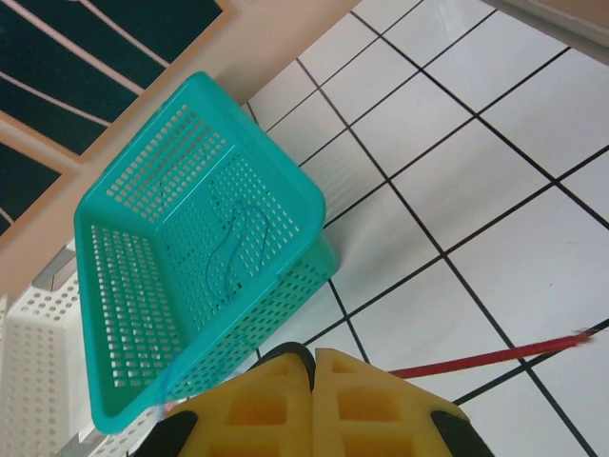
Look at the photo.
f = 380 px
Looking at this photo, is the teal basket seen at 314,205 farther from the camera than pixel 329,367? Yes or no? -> yes
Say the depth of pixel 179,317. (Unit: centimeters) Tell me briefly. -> Measured from the camera, pixel 179,317 is 44.9 centimeters away.
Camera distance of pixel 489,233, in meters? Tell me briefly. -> From the lens, pixel 489,233 is about 0.297 meters away.
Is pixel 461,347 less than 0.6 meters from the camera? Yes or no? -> yes
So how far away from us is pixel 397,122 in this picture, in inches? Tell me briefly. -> From where the picture was taken, pixel 397,122 is about 15.7 inches away.
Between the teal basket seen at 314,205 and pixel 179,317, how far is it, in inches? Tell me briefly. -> The teal basket seen at 314,205 lies at a distance from pixel 179,317 of about 10.6 inches.
